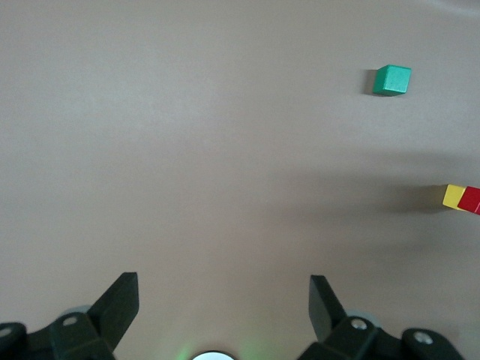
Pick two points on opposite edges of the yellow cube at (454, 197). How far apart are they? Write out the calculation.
True size ≈ 5.2 cm
Edges: (453, 208), (457, 185)
Apparent size = √((457 − 453)² + (208 − 185)²) = 23 px
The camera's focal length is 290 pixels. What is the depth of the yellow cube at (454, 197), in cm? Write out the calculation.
Distance from the camera = focal length × true size / apparent size = 290 × 5.2 / 23 = 65.6 cm
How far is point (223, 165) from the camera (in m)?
0.657
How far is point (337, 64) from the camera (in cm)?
62.2
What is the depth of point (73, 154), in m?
0.652
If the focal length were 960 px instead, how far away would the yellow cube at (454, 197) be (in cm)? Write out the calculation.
Distance from the camera = focal length × true size / apparent size = 960 × 5.2 / 23 = 217.0 cm
